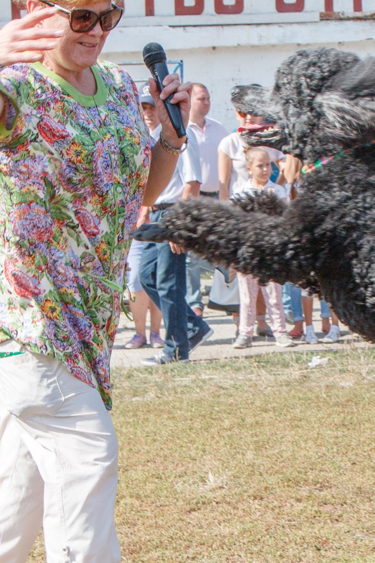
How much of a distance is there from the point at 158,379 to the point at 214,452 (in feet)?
7.00

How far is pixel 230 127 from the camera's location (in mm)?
14598

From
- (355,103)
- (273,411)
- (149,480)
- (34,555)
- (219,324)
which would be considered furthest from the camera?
(219,324)

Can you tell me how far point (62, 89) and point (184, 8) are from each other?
441 inches

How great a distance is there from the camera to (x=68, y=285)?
10.7 ft

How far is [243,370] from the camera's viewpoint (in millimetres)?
8450

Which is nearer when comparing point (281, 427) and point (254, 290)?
point (281, 427)

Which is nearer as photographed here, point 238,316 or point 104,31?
point 104,31

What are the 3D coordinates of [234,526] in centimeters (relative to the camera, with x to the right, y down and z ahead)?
(20, 104, 484)

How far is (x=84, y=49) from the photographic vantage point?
10.7 ft

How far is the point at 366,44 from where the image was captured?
1450 centimetres

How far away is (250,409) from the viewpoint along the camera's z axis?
709 cm

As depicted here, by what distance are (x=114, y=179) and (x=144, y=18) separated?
11161 mm

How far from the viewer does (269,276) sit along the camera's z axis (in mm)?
3140

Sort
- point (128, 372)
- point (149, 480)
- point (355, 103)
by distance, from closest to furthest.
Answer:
point (355, 103) < point (149, 480) < point (128, 372)

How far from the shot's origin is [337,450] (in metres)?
6.00

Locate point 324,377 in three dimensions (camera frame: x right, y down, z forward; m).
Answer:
(0.96, 0.68, 8.03)

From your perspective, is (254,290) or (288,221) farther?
(254,290)

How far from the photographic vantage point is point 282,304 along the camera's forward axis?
366 inches

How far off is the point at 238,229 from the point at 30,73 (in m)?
0.71

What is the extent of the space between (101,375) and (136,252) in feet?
18.2

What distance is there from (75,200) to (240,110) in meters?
0.53

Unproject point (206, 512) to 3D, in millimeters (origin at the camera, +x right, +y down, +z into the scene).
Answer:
(87, 1020, 5068)
